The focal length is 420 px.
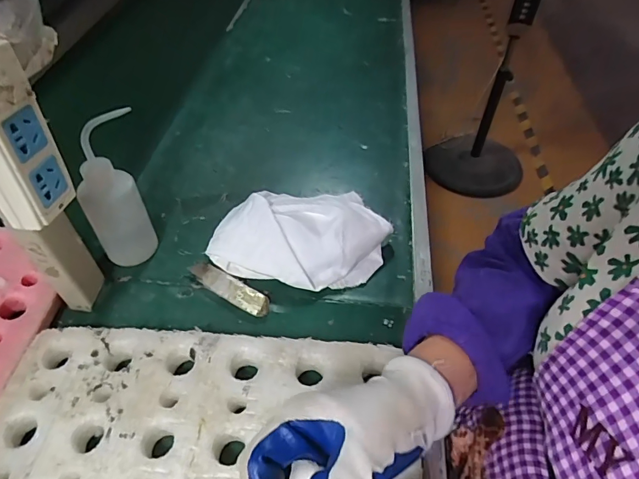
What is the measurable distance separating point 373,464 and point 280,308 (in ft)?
0.873

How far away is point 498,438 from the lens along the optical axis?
343 mm

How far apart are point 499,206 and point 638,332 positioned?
1683 millimetres

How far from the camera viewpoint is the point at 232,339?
1.343ft

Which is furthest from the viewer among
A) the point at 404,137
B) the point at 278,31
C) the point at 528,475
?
the point at 278,31

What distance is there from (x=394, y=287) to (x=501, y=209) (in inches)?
58.02

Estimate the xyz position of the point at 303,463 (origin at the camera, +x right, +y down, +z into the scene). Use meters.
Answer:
(-0.009, 0.127, 0.239)

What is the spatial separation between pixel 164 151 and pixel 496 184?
1536 mm

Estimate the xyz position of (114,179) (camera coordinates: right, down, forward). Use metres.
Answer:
(-0.219, -0.064, 0.443)

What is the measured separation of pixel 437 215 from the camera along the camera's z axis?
1710mm

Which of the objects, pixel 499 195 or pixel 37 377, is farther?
pixel 499 195

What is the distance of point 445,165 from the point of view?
6.045ft

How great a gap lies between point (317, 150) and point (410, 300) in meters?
0.302

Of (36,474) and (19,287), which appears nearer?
(36,474)

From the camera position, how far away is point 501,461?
1.072ft

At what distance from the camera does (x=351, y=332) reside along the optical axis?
0.458m

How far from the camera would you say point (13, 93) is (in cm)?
28.7

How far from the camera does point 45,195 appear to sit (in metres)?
0.331

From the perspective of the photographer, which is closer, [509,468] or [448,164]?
[509,468]

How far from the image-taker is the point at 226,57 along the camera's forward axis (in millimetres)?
861

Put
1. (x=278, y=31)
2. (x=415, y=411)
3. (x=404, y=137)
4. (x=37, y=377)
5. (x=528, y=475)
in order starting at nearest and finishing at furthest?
(x=415, y=411) < (x=528, y=475) < (x=37, y=377) < (x=404, y=137) < (x=278, y=31)

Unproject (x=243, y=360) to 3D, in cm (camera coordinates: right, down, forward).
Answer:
(-7.4, 11.8, 41.0)

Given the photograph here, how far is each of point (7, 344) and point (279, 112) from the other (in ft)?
1.735
